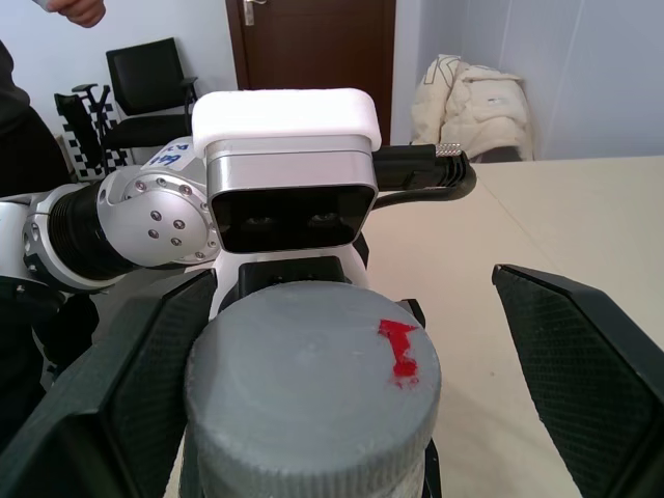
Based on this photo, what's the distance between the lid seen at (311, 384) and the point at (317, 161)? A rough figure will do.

Close to 5 centimetres.

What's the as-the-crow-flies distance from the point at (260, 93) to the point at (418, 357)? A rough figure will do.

Close to 7 centimetres.

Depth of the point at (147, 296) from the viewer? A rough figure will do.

It's 7 centimetres away.

